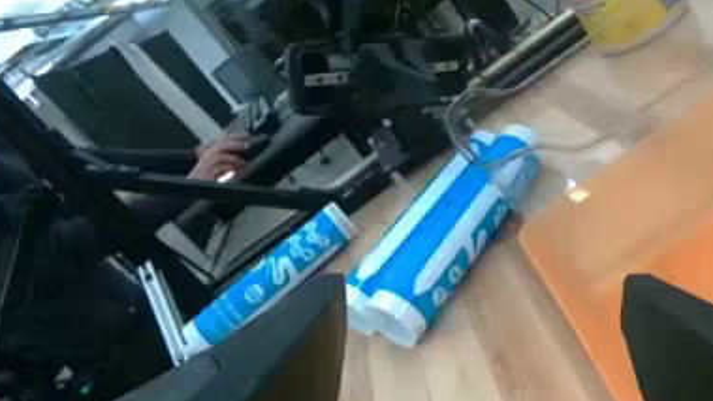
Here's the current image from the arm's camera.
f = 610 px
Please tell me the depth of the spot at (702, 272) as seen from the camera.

About 0.313 m.

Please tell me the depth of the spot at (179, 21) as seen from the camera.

About 5.166 m.

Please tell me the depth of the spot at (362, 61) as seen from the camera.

About 0.559 m.

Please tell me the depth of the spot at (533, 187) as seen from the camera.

About 0.510 m.

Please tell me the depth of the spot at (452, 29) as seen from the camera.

About 0.609 m.

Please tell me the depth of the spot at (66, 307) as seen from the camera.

About 0.910 m.

